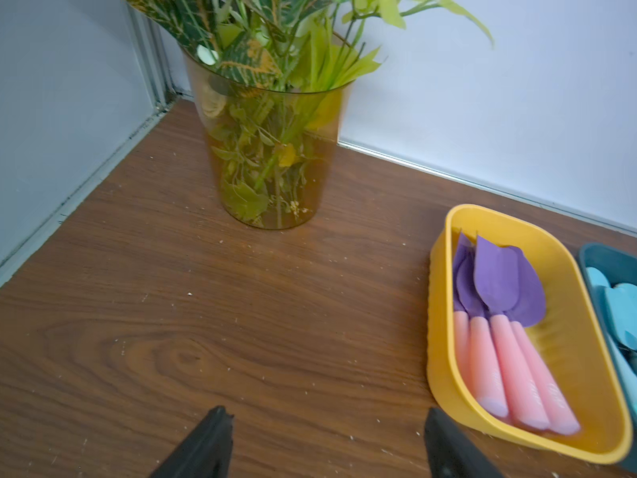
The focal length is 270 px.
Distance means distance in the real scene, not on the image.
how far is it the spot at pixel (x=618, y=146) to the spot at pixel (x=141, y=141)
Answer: Approximately 29.4 inches.
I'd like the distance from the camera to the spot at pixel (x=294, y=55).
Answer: Approximately 9.5 inches.
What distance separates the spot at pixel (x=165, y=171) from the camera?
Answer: Approximately 14.7 inches.
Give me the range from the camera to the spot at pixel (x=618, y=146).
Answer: Approximately 17.0 inches.
